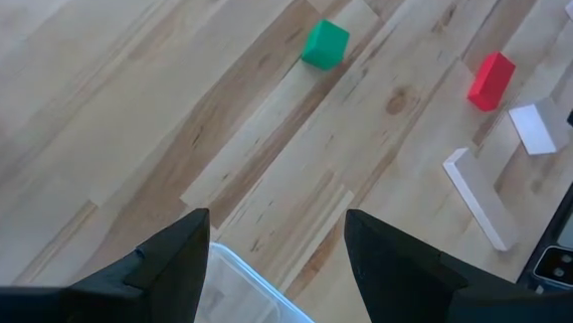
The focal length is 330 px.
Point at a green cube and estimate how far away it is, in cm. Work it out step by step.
Location: (328, 39)
Edges: (308, 38), (344, 52)
Span in the image = sqrt((344 - 308)**2 + (52 - 38)**2) = 39 px
True span ~ 3.7 cm
Distance from the camera = focal length * true span / span in the image = 330 * 3.7 / 39 = 31.3 cm
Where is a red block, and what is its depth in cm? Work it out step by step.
Location: (496, 70)
Edges: (478, 108), (503, 56)
Span in the image = sqrt((503 - 478)**2 + (108 - 56)**2) = 58 px
True span ~ 6.4 cm
Distance from the camera = focal length * true span / span in the image = 330 * 6.4 / 58 = 36.4 cm
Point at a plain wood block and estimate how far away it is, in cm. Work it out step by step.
Location: (475, 189)
Edges: (453, 153), (512, 245)
Span in the image = sqrt((512 - 453)**2 + (245 - 153)**2) = 109 px
True span ~ 12.7 cm
Distance from the camera = focal length * true span / span in the image = 330 * 12.7 / 109 = 38.4 cm
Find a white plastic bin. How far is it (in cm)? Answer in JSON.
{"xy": [247, 317], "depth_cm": 29.7}
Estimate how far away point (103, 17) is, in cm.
27.8
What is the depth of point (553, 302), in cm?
4.2
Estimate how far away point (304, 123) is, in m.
0.321
